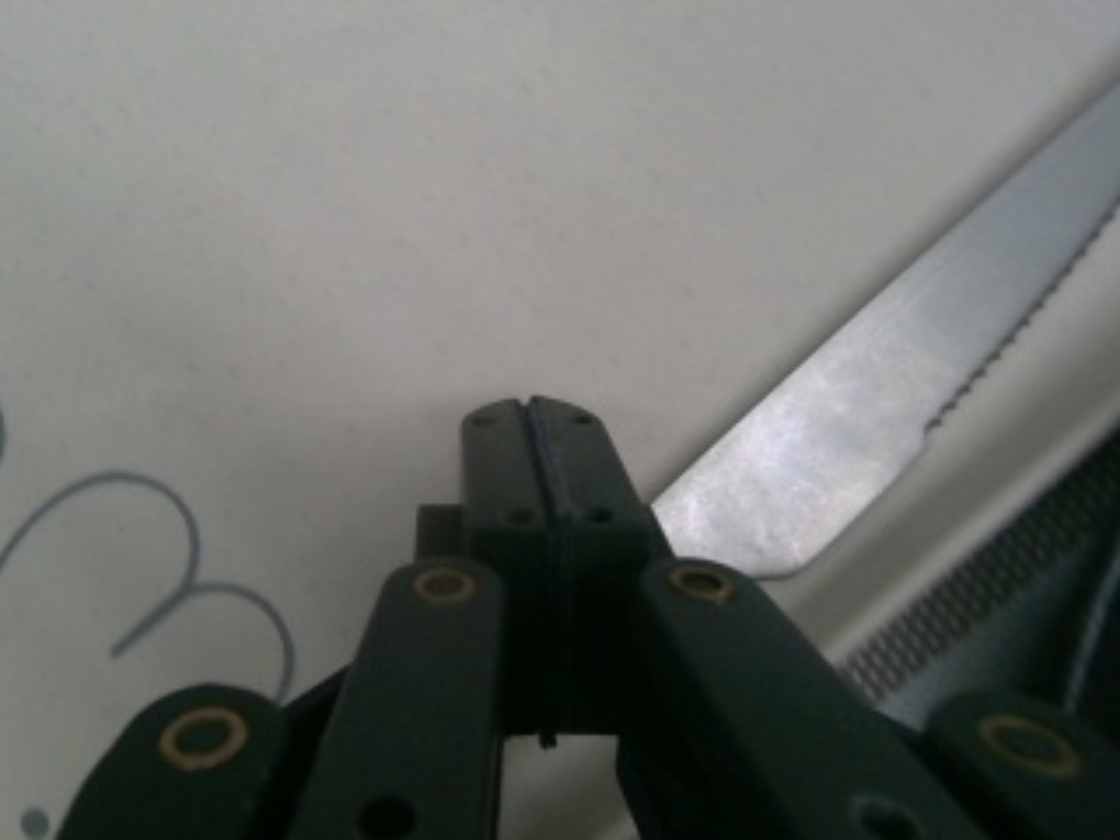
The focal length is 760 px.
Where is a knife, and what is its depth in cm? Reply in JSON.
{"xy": [817, 449], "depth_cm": 11.0}
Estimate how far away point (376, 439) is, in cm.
11.5
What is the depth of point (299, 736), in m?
0.061
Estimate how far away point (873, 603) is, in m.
0.107
